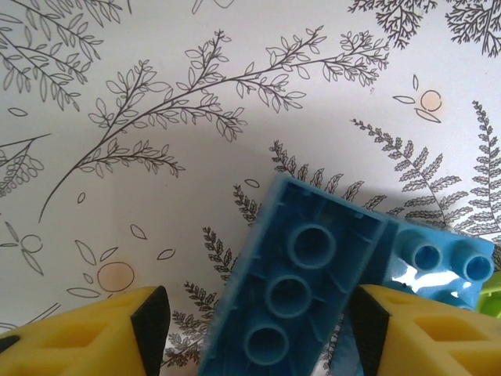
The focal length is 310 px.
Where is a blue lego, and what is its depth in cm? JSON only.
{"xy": [311, 242], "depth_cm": 9.3}
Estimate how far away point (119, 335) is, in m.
0.06
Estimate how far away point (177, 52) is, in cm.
9.9
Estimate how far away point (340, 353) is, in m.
0.11
